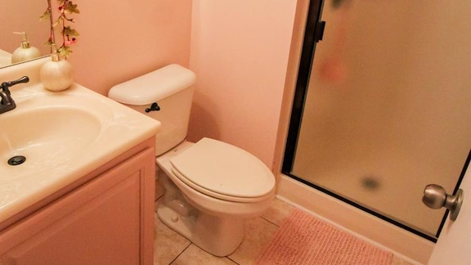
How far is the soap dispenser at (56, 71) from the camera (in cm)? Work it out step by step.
Edge pixels: (54, 49), (54, 92)
Actual size ≈ 15.2 cm
Size in pixels = 92 − 49 = 43 px
Focal length ≈ 360 px
Distance = focal length × actual size / size in pixels = 360 × 15.2 / 43 = 127.3 cm
